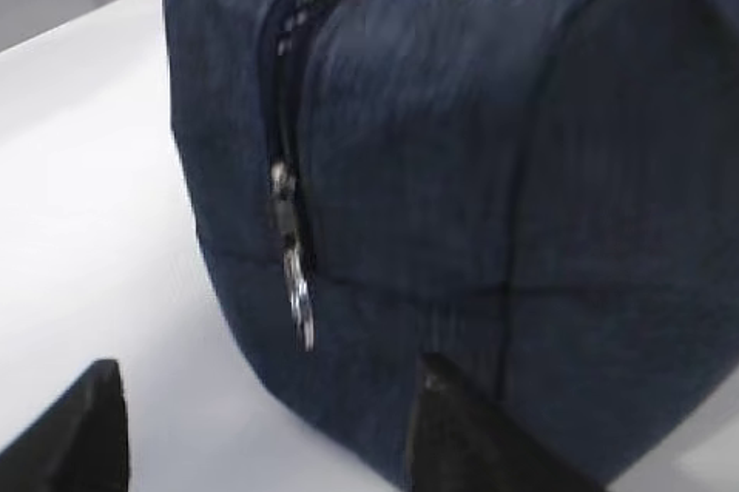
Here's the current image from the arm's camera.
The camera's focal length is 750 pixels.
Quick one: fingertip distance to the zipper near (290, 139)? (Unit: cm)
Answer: 7.9 centimeters
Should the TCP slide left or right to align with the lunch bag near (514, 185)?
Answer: Right
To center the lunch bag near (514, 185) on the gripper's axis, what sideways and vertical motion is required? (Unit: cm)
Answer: 5.1 centimeters right, 2.2 centimeters up
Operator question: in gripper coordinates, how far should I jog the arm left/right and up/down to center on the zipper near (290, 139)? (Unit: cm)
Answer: 0.8 centimeters right, 2.2 centimeters up
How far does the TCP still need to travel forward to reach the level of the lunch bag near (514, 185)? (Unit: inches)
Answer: 1.7 inches
